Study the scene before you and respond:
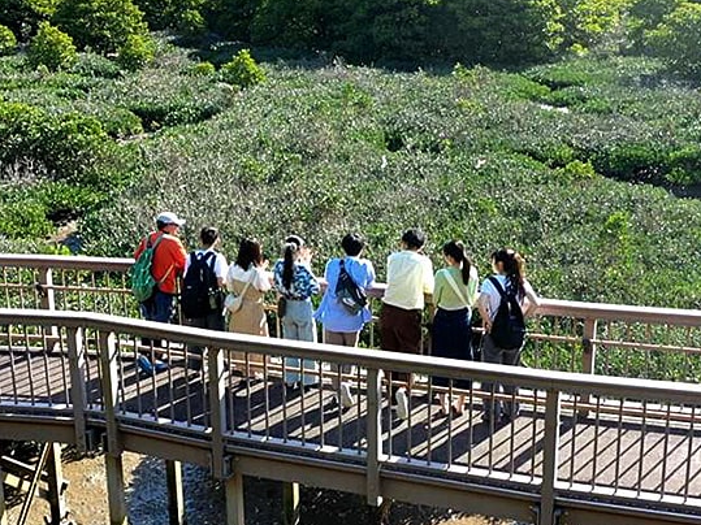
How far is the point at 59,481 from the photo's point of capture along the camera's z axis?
34.0 feet

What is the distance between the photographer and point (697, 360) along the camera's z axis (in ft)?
41.4

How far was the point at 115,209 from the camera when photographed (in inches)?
705

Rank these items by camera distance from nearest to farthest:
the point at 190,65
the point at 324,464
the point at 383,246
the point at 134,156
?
the point at 324,464
the point at 383,246
the point at 134,156
the point at 190,65

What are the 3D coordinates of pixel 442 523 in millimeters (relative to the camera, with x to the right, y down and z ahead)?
(959, 2711, 10499)

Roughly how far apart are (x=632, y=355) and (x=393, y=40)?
27370mm

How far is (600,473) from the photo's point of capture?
6937 millimetres

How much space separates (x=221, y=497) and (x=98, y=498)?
1356mm

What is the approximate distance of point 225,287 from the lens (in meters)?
8.53

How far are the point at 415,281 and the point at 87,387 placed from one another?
9.65ft

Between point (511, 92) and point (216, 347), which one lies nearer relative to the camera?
point (216, 347)

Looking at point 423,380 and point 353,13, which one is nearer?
point 423,380

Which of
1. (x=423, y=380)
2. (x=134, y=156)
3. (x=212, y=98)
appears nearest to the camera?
(x=423, y=380)

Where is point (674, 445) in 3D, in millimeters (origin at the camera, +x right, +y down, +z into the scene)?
(2360, 1331, 7381)

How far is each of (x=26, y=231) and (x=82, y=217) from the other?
1642mm

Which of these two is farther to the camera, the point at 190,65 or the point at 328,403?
the point at 190,65

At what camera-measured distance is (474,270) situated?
7.98 meters

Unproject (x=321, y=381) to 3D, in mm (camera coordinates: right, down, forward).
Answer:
(-216, 897, 7579)

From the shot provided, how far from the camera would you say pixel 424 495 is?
7146 millimetres

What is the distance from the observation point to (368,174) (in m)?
20.2

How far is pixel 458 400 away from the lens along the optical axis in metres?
7.98

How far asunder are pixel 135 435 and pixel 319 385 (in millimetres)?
1639

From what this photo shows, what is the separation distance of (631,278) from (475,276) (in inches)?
290
